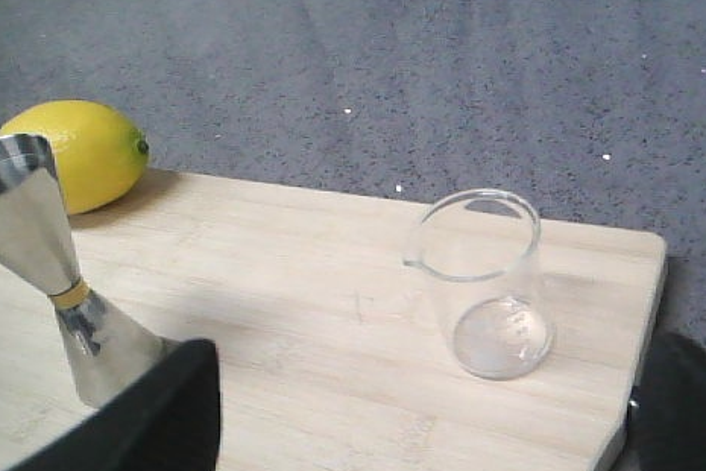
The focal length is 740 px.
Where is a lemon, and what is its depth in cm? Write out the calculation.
Location: (97, 145)
Edges: (43, 103), (123, 192)
Size in pixels = sqrt((123 - 43)^2 + (192 - 103)^2) = 120 px
Real size ≈ 6.5 cm
Distance from the camera = focal length * real size / size in pixels = 740 * 6.5 / 120 = 40.1 cm
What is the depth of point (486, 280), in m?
0.26
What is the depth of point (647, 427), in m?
0.11
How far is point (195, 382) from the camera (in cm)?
10.0
